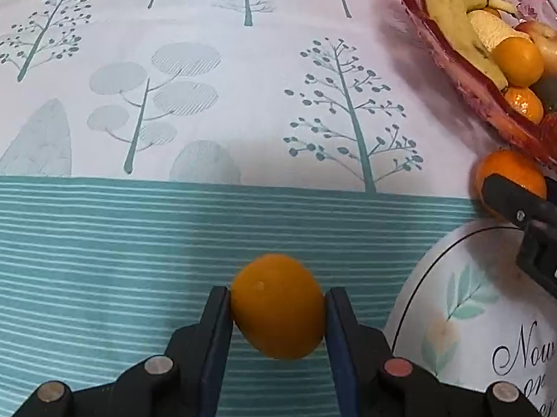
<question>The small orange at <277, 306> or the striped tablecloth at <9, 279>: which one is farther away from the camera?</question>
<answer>The striped tablecloth</answer>
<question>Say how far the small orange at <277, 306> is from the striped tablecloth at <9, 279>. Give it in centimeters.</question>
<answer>About 13.5cm</answer>
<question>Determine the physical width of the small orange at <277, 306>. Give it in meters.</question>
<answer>About 0.029m</answer>
